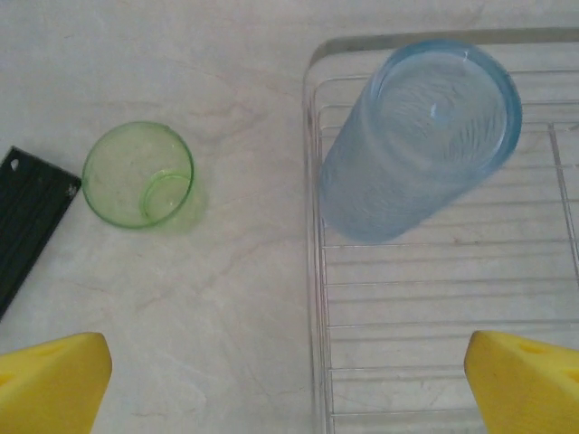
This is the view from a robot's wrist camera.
<question>To push the frosted blue ribbed plastic tumbler toward the translucent green cup, should I put my hand on the left or right side of the frosted blue ribbed plastic tumbler, as seen from the camera?</question>
<answer>right</answer>
<question>Suppose a cable pulls the translucent green cup and the frosted blue ribbed plastic tumbler toward the lens at the same speed. Does the frosted blue ribbed plastic tumbler arrive first?</question>
<answer>yes</answer>
<question>To look directly at the translucent green cup, should a person sharing the camera's viewpoint turn right or left?</question>
<answer>left</answer>
<question>If they were exactly equal in size, which would fill less of the frame: the translucent green cup or the frosted blue ribbed plastic tumbler?</question>
<answer>the translucent green cup</answer>
<question>Do you disagree or agree: the gripper isn't to the left of the frosted blue ribbed plastic tumbler in the wrist camera image.</question>
<answer>disagree</answer>
